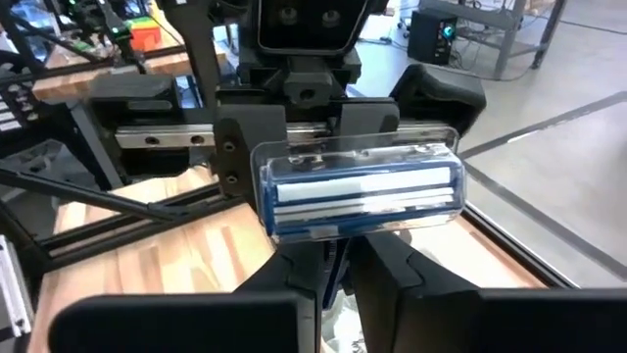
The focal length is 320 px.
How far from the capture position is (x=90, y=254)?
573 millimetres

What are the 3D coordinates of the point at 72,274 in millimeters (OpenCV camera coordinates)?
(-418, 171, 548)

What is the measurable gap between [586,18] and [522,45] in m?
1.399

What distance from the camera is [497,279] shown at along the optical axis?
498 millimetres

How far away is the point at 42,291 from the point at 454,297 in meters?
0.692

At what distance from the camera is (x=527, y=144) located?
2.502 metres

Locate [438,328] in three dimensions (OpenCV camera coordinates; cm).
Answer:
(1.8, 2.2, 4.6)

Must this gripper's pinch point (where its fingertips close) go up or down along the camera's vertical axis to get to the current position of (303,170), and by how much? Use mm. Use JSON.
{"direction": "up", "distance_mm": 20}

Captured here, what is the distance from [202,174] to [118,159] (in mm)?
614

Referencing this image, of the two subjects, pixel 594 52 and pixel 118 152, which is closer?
pixel 118 152

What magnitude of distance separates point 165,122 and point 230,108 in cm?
3.8

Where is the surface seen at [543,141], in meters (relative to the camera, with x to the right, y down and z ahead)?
(1.841, -0.272, 2.521)

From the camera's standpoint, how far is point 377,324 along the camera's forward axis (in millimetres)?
73

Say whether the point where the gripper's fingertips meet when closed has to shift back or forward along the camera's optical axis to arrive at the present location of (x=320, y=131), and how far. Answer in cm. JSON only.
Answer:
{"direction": "forward", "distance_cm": 4.5}

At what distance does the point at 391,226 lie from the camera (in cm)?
7.4

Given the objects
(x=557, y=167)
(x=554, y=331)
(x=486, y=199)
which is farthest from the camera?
(x=557, y=167)

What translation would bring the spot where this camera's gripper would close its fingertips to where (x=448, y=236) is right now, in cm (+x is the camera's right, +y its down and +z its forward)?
(23.3, 9.1, 46.2)

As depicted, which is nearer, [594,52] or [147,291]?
[147,291]

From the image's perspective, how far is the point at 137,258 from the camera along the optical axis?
22.35 inches

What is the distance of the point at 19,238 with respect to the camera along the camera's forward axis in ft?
1.685

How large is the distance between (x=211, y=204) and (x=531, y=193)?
218.9 centimetres

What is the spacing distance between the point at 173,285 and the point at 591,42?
17.409ft

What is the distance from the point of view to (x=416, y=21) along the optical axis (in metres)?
3.441

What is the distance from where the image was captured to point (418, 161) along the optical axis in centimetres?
7.3

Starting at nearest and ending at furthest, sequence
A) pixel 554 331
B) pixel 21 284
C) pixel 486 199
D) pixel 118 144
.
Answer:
pixel 554 331 < pixel 118 144 < pixel 21 284 < pixel 486 199

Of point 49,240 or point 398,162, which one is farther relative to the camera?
point 49,240

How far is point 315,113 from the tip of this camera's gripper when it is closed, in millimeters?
68
